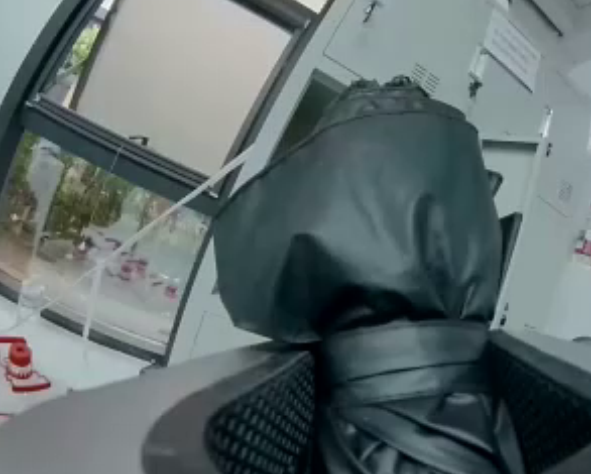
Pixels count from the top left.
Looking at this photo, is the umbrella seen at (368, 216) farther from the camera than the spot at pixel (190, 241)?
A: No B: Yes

A

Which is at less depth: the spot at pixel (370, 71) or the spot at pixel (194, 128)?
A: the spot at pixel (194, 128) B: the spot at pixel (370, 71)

B

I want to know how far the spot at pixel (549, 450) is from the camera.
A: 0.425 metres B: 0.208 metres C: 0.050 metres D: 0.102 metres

C

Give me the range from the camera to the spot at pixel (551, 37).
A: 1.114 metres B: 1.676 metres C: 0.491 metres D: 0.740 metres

A

